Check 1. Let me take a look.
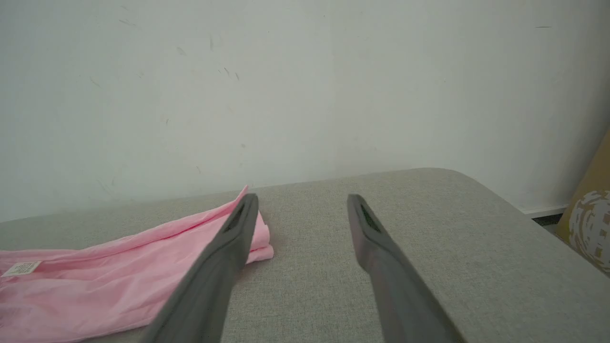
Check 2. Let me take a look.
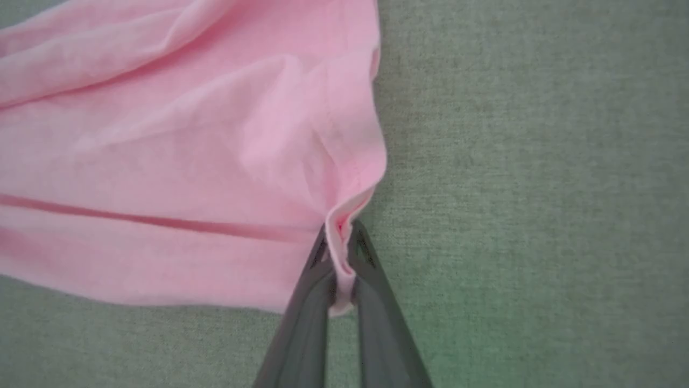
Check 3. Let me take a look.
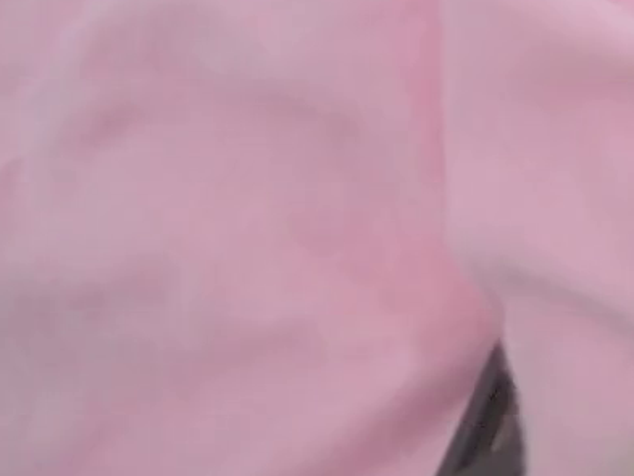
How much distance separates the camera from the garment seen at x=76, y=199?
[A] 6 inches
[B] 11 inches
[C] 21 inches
[A] 6 inches
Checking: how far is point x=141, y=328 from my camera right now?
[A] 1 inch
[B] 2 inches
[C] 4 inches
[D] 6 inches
[D] 6 inches
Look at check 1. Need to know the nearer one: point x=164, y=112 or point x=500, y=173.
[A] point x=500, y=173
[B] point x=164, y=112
[B] point x=164, y=112
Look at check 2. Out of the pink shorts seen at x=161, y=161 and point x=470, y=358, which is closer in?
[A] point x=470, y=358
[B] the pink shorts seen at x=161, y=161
[A] point x=470, y=358
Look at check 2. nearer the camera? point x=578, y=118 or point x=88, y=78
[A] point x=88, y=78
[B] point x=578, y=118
[B] point x=578, y=118
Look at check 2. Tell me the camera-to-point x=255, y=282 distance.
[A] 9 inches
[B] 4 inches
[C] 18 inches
[B] 4 inches
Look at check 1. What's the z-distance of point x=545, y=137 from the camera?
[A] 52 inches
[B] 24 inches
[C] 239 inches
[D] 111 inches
[B] 24 inches
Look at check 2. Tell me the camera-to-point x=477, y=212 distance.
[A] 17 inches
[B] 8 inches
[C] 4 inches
[C] 4 inches
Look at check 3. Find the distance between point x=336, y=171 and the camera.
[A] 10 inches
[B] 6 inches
[B] 6 inches
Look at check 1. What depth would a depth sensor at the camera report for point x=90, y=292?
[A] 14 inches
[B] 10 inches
[B] 10 inches
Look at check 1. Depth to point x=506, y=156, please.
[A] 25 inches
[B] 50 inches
[A] 25 inches
